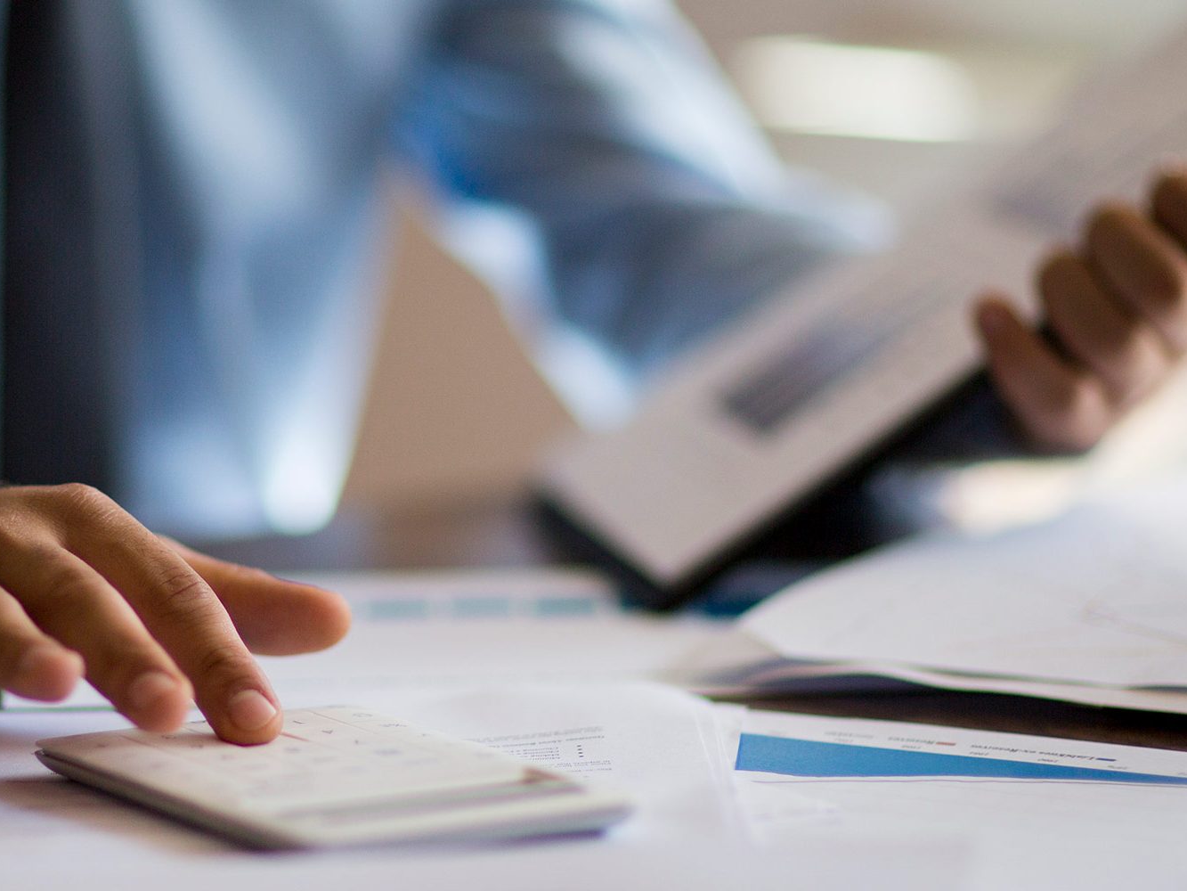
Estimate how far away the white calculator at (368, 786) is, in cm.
131.4
